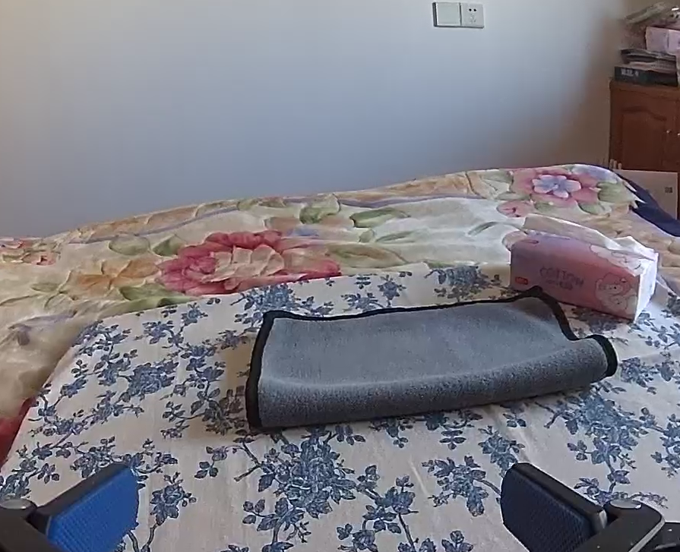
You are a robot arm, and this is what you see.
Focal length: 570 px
The blue-flowered white cloth at pixel (394, 496) is at a depth of 33 centimeters.
From the camera's viewpoint, the closer of the pink tissue box at pixel (584, 272) and the grey towel at pixel (425, 363) is the grey towel.
From the viewpoint of this photo, the spot at pixel (374, 80) is 172 centimeters away.
The actual distance between the blue-flowered white cloth at pixel (394, 496) and the pink tissue box at pixel (584, 272) is close to 35 centimeters.
The estimated distance from the spot at pixel (215, 39) to the grey towel at pixel (425, 363) is 147 centimeters.
Measured in 3D, the distance from the spot at pixel (195, 187) to the spot at pixel (374, 80) is 66 centimeters.
Looking at the spot at pixel (86, 335) and the spot at pixel (195, 187), the one further back is the spot at pixel (195, 187).
